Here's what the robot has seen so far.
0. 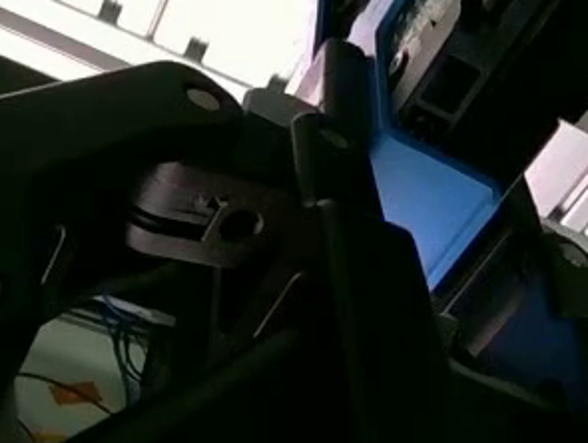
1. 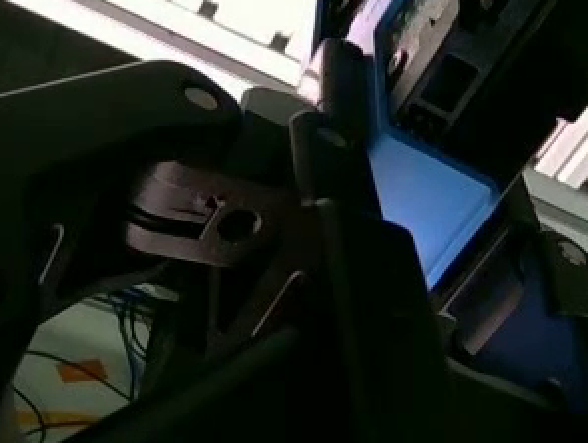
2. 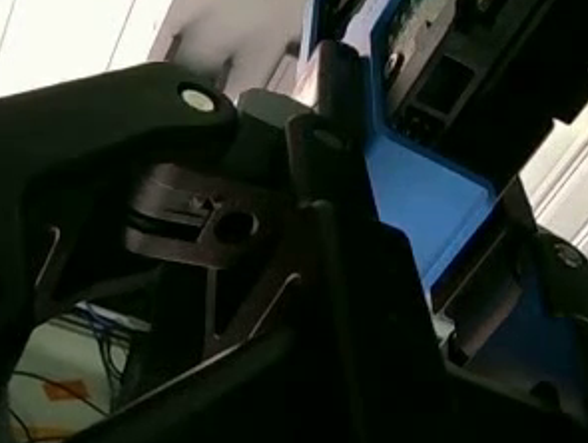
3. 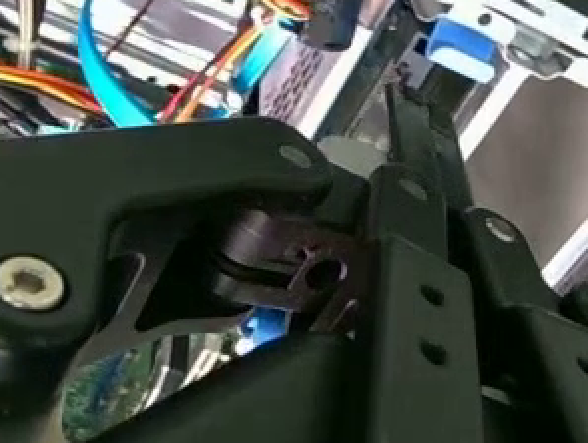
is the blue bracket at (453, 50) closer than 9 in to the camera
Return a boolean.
True
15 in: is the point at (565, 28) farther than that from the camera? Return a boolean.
False
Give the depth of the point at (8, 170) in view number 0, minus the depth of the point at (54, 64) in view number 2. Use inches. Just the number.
-16.1
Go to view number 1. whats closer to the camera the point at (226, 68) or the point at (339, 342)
point at (339, 342)
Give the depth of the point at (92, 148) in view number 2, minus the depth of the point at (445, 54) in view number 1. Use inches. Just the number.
-1.4
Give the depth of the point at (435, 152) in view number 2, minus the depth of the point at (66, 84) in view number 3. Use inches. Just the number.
-5.4
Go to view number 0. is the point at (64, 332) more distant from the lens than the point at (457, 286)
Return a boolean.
True
